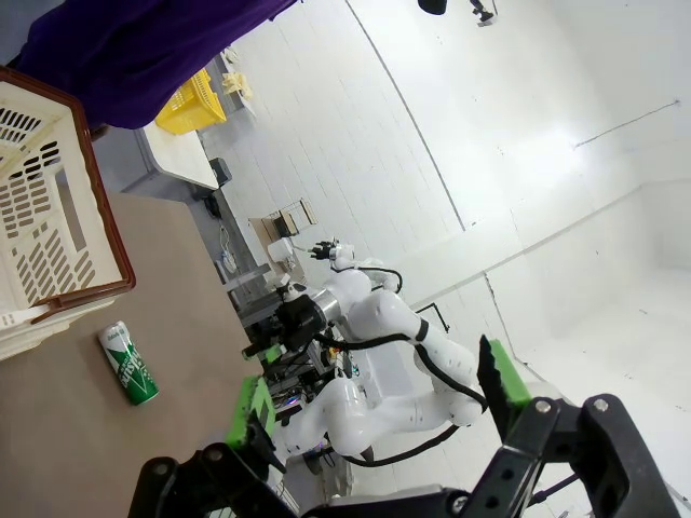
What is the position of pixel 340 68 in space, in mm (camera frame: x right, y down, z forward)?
(-62, -2351, 4288)

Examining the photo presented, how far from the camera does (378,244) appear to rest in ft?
14.750

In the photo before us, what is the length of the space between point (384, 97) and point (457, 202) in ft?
4.914

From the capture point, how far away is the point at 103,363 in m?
0.518

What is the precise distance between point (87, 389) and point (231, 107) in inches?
170.80

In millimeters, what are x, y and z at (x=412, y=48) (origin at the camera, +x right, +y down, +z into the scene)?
(810, -2620, 4187)

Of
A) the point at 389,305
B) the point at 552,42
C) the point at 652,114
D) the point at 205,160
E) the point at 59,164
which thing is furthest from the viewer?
the point at 552,42

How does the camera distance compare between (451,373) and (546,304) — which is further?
(546,304)

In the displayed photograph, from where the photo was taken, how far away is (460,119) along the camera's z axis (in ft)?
14.061

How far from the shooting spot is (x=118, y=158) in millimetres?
2251

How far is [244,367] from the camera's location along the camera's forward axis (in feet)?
3.500

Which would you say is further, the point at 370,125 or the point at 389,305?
the point at 370,125

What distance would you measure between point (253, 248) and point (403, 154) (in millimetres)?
2094

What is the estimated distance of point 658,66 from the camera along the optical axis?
2907 mm

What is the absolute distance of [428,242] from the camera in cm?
446.4

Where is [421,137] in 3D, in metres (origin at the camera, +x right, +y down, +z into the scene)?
(0.881, -1.483, 4.341)

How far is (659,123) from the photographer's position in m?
3.363

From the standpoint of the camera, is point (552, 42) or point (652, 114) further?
point (552, 42)

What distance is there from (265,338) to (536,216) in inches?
174.73

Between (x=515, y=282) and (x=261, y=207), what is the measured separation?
3188 millimetres

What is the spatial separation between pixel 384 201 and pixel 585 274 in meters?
2.777

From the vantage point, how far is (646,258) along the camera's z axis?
14.117ft

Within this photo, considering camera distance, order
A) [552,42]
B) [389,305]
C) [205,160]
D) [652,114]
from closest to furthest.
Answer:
[389,305] → [205,160] → [652,114] → [552,42]
